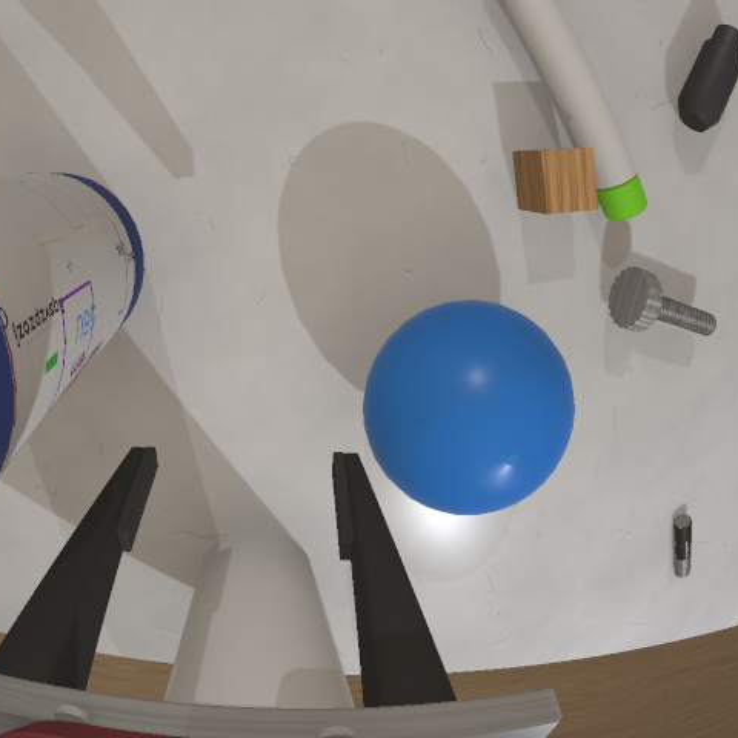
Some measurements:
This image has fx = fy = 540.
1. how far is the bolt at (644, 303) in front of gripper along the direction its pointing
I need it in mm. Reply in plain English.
Ignoring sideways offset, the bolt at (644, 303) is ahead of the fingertips along the gripper's pointing direction by 53 mm.
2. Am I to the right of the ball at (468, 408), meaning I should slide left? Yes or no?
no
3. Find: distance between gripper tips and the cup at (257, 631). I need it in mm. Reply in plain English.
The straight-line distance between the gripper tips and the cup at (257, 631) is 64 mm.
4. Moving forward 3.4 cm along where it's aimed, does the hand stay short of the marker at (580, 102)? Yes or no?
yes
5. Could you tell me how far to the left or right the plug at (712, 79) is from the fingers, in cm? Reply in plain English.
The left/right displacement of the plug at (712, 79) relative to the tool tip is 17.2 cm to the right.
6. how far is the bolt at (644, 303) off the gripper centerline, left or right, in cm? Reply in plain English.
Measured left/right from the fingertips, the bolt at (644, 303) sits 13.8 cm to the right.
